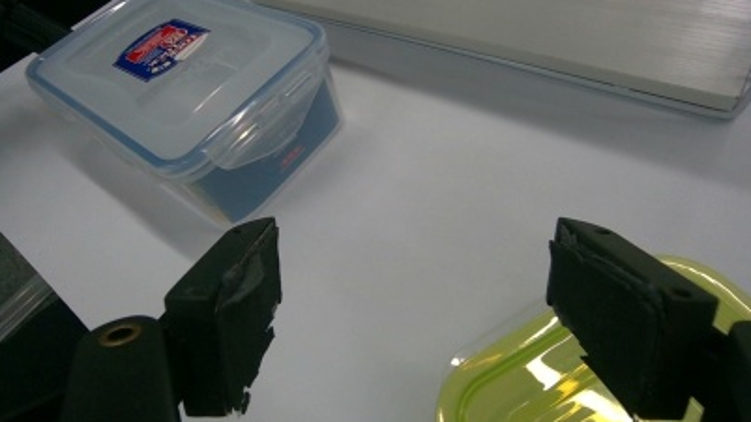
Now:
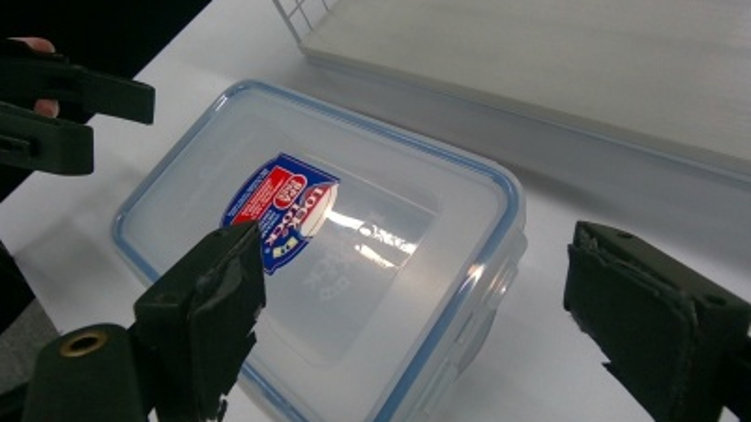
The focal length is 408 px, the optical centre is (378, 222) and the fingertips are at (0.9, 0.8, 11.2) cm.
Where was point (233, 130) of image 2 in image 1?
[140, 9]
